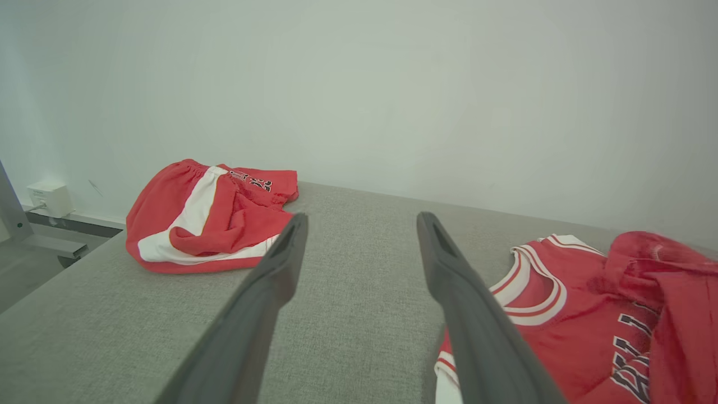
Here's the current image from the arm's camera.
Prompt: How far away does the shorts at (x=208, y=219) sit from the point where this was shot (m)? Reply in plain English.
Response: Maybe 0.313 m.

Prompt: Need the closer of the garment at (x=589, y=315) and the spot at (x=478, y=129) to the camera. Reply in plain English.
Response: The garment at (x=589, y=315) is closer to the camera.

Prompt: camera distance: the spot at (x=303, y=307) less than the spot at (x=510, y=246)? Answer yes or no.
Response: yes

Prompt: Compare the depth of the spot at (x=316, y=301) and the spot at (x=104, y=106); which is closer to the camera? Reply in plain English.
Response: The spot at (x=316, y=301) is closer to the camera.

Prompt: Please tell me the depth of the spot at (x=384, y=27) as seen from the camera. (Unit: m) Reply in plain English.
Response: Roughly 0.521 m.

